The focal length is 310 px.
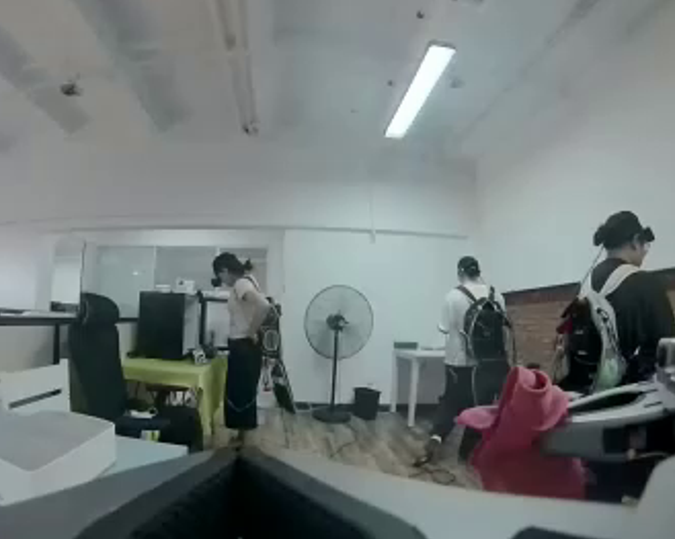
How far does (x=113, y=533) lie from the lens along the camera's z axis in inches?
1.67

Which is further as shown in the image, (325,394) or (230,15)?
(325,394)

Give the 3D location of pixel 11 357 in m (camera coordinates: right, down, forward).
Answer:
(-1.167, 0.328, 0.693)

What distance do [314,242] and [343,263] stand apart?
399mm

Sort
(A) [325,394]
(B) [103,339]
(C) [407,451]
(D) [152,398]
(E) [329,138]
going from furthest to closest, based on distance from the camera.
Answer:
(E) [329,138]
(A) [325,394]
(C) [407,451]
(D) [152,398]
(B) [103,339]

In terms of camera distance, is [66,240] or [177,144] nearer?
[177,144]

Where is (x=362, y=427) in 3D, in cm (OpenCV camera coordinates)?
(30.4, 153.3, 292.5)

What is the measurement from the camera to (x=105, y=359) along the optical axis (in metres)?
1.15

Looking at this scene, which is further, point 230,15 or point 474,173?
point 474,173

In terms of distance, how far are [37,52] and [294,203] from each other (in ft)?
10.73

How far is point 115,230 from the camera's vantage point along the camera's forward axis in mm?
3160

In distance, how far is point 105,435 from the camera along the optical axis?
1.375ft

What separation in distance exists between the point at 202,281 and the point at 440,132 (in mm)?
3905

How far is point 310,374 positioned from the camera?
3.33m

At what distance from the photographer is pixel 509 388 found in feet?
0.80

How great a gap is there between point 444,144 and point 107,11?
397.2 centimetres

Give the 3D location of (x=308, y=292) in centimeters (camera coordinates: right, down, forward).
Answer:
(-31.1, 25.1, 347.7)

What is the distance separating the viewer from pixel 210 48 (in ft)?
7.79

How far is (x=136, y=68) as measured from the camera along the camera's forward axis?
241.4cm

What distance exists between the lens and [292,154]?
3.63 meters

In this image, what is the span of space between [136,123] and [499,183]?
453.1cm

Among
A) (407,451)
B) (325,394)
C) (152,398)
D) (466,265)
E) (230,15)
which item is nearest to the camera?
(152,398)

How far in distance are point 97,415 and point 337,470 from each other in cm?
141.9
